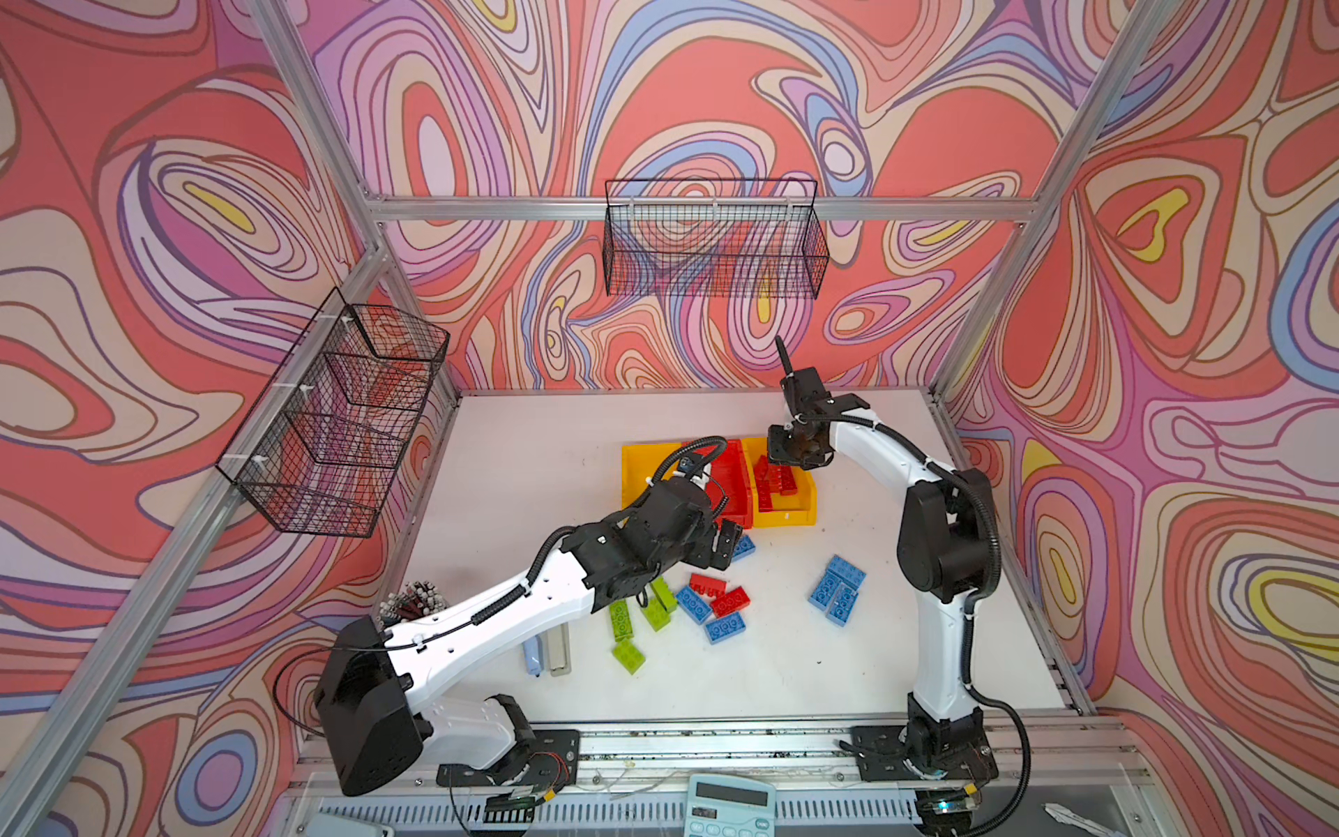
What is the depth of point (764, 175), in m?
0.919
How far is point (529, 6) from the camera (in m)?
0.739
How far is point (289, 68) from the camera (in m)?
0.745
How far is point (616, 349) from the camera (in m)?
1.203
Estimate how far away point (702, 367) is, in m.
1.245
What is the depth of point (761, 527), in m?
0.987
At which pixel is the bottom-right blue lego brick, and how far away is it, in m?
(841, 607), 0.883 m
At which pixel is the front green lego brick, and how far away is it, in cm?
(632, 659), 83.2 cm
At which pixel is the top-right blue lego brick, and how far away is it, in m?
(841, 570), 0.926 m
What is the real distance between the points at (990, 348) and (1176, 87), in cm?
48.9
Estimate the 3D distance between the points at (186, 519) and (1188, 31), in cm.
140.3
